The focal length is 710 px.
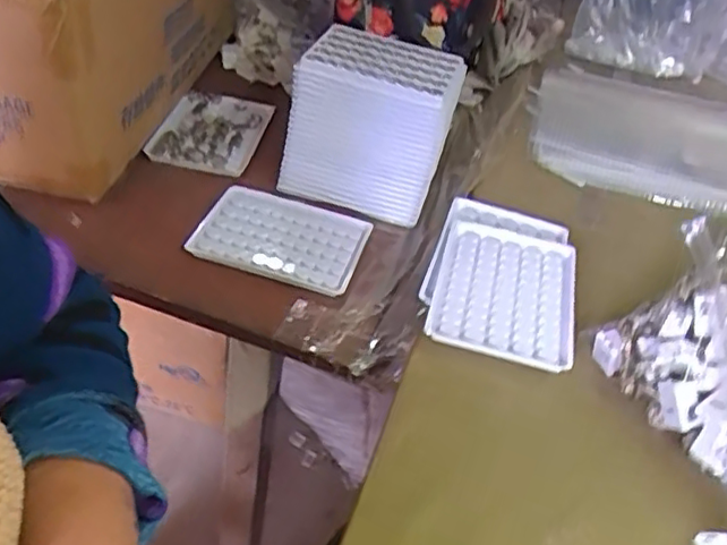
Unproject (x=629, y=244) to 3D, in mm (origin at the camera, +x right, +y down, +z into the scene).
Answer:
(222, -24, 592)

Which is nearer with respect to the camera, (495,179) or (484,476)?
(484,476)

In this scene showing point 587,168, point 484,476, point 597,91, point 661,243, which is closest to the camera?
point 484,476

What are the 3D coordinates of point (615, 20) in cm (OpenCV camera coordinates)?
(30.5, -30.4, 85.8)

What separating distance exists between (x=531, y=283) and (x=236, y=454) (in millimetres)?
372

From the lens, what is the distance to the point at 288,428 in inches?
49.88

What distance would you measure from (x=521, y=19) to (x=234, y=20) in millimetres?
335

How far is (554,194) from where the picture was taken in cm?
60.3

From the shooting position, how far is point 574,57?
31.94 inches

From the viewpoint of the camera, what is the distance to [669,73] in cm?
80.1

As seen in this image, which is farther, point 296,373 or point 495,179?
point 296,373

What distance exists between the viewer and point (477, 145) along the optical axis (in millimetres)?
681

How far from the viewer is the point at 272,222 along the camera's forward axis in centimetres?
58.1

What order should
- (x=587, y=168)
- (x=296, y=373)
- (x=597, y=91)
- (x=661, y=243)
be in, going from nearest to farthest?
(x=661, y=243), (x=587, y=168), (x=597, y=91), (x=296, y=373)

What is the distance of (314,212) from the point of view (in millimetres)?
590

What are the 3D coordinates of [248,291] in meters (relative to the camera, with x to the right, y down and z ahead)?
(-0.087, 0.015, 0.534)

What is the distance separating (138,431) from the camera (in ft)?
1.123

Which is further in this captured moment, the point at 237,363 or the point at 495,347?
the point at 237,363

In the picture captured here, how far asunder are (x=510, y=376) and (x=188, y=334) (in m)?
0.797

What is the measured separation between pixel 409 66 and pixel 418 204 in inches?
4.49

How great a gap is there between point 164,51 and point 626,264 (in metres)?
0.445

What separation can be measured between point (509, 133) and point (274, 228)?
258mm

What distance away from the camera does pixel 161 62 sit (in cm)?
63.0
